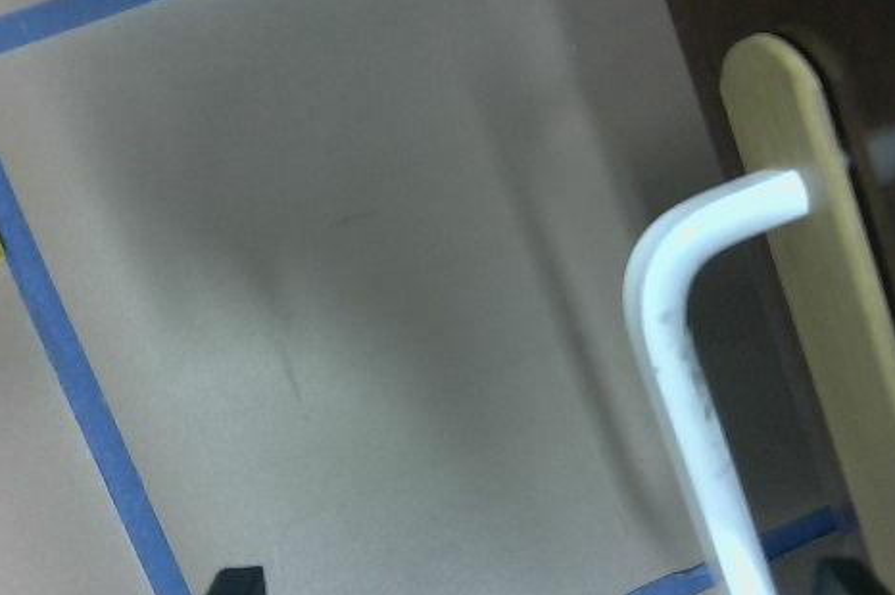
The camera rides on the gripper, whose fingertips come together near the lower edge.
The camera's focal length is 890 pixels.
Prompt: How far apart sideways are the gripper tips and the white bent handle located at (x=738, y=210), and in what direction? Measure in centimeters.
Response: Right: 3.1 cm.

